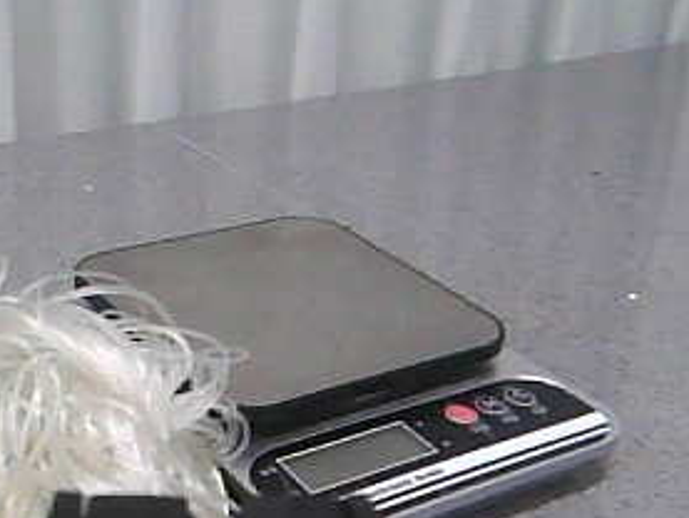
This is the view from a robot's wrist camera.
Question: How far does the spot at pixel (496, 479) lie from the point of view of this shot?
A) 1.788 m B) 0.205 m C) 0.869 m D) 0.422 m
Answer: D)

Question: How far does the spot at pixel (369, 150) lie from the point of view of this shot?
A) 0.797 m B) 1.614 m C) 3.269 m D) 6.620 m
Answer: A)

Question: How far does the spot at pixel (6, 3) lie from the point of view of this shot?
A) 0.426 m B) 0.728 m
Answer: B)

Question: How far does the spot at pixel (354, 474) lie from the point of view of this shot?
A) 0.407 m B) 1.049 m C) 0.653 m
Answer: A)

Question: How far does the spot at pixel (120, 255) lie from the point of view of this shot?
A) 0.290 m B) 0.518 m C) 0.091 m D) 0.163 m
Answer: B)

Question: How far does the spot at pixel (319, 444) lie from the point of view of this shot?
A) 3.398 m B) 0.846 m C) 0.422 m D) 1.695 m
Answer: C)

